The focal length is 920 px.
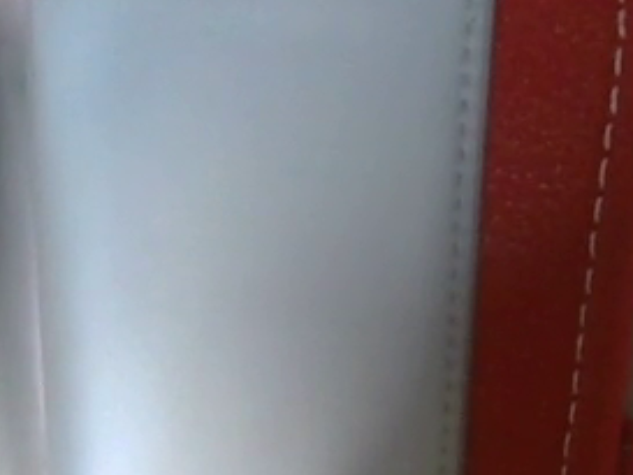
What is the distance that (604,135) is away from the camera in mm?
77

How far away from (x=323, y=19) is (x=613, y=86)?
2.7 centimetres

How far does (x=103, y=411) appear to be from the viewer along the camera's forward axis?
0.358 ft

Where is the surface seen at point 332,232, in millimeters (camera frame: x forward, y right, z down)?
(89, 2, 0)

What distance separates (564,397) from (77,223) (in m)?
0.059

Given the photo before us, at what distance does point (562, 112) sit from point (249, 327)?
0.038 m

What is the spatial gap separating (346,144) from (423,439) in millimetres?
29

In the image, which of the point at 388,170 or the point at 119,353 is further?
the point at 119,353

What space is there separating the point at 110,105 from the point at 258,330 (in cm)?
3.0

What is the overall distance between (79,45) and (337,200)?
0.121 ft

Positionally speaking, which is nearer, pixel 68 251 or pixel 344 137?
pixel 344 137

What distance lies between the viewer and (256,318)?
3.73 inches

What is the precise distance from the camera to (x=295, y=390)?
0.093 metres

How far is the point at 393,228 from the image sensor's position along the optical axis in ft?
0.281

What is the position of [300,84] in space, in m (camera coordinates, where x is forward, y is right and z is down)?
(0.089, -0.001, -0.014)

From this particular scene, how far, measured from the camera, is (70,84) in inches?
4.17

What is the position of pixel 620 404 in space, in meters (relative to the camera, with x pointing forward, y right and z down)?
(0.079, 0.027, 0.015)

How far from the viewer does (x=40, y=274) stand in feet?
0.379

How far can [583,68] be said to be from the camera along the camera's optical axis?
77 millimetres

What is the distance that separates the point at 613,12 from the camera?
0.250ft
